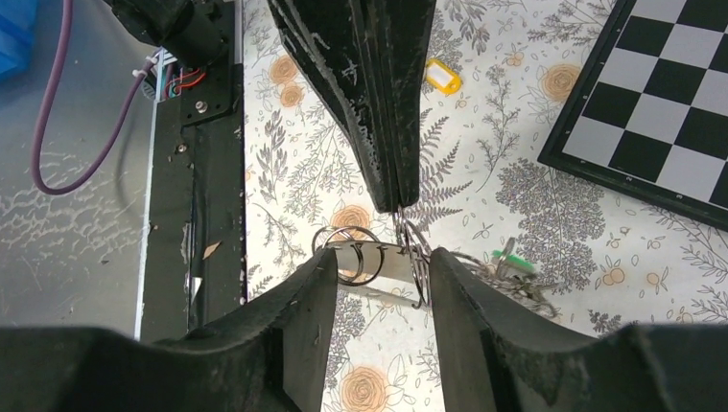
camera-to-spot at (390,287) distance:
36.4 centimetres
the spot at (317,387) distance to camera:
11.1 centimetres
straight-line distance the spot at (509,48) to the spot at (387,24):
34.4 centimetres
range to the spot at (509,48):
40.0 centimetres
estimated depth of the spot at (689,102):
31.0 centimetres
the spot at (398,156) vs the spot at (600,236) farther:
The spot at (600,236)
